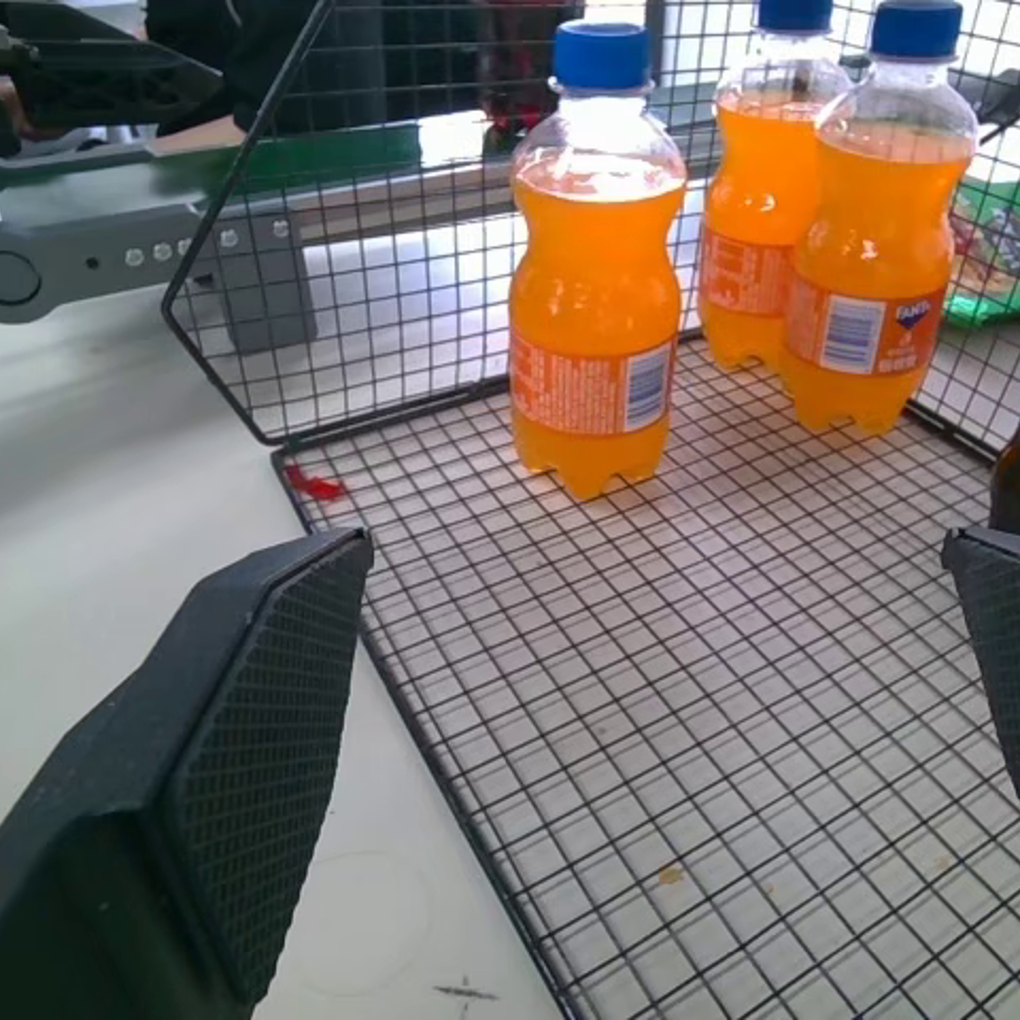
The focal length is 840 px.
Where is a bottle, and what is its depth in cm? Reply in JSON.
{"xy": [899, 137], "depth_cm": 29.9}
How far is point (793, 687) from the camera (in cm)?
26.7
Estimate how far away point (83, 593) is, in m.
0.29
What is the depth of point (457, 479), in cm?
35.0
